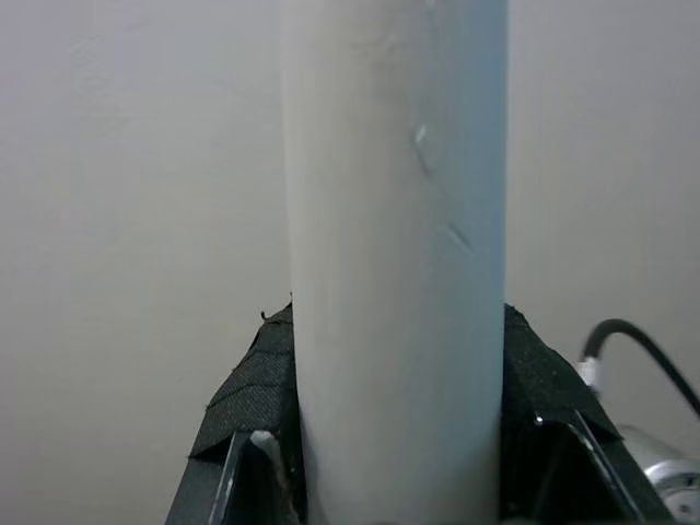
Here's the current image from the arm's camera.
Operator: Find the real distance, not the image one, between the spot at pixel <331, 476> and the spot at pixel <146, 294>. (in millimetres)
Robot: 303 millimetres
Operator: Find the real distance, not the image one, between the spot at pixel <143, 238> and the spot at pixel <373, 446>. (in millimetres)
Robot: 301 millimetres
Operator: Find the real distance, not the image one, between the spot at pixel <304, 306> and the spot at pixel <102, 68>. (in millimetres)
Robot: 300 millimetres
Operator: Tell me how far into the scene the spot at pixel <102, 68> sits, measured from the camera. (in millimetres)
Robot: 284 millimetres
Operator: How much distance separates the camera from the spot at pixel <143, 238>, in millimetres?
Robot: 318 millimetres
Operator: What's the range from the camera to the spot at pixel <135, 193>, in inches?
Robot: 12.1 inches
